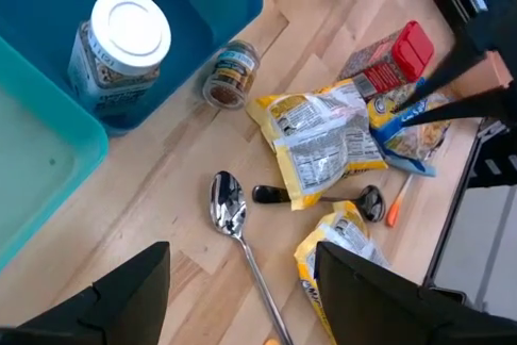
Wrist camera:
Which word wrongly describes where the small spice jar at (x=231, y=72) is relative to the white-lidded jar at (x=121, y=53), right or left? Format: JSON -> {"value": "left"}
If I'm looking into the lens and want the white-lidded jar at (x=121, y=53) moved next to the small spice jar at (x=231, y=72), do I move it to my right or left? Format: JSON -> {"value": "left"}
